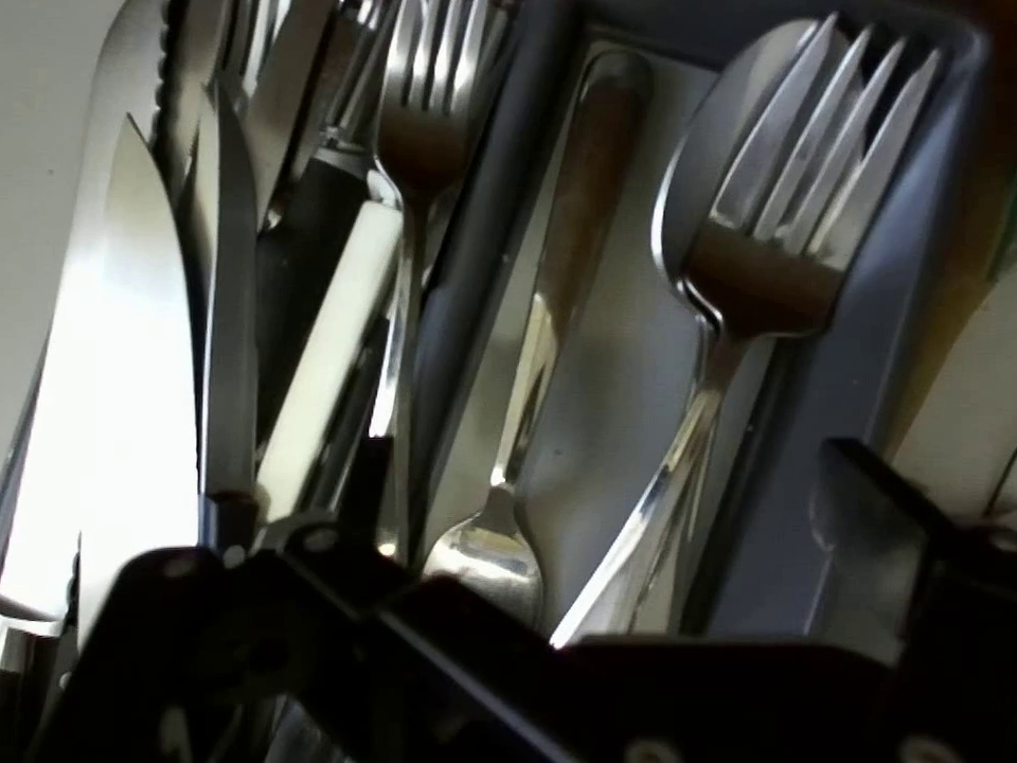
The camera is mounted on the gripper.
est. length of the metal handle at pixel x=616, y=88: 14cm
